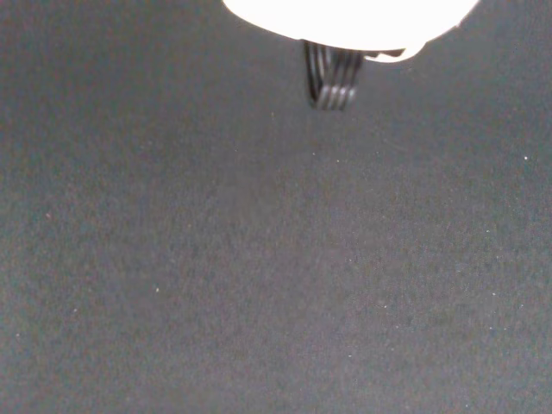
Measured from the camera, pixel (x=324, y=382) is 0.274 m away.
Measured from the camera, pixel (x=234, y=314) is 0.267 m away.
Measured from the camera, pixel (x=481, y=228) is 0.260 m away.
